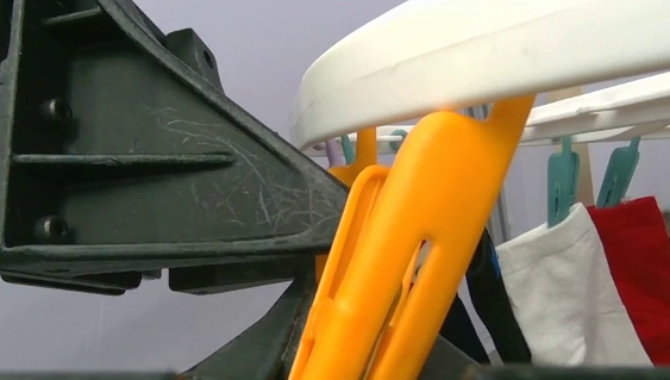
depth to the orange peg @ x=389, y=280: 0.069 m
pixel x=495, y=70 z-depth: 0.069 m
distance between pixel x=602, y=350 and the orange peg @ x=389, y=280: 0.288 m
